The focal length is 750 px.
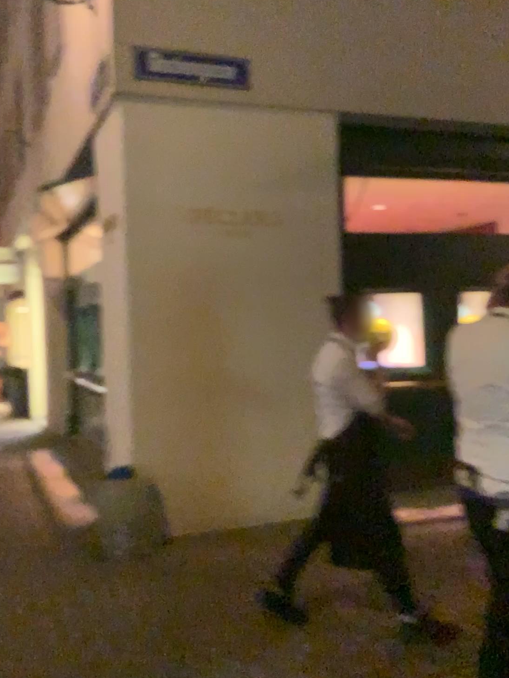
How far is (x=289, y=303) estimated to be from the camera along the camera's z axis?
3.81 meters

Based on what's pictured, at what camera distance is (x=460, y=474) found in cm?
258

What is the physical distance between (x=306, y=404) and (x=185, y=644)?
4.14ft

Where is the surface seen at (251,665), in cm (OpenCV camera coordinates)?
(-2, 144, 334)

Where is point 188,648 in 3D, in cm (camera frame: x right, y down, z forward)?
(-31, 143, 350)

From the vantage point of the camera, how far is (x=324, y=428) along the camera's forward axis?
11.8ft

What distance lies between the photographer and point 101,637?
361cm

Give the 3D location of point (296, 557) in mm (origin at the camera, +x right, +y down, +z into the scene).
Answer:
(216, 1131, 3930)

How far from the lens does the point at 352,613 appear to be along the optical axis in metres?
3.91

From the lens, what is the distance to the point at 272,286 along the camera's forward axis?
390 cm

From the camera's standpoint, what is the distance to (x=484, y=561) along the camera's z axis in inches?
102

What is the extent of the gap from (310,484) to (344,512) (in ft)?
0.74

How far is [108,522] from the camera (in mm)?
4709

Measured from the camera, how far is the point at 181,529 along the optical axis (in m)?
4.91
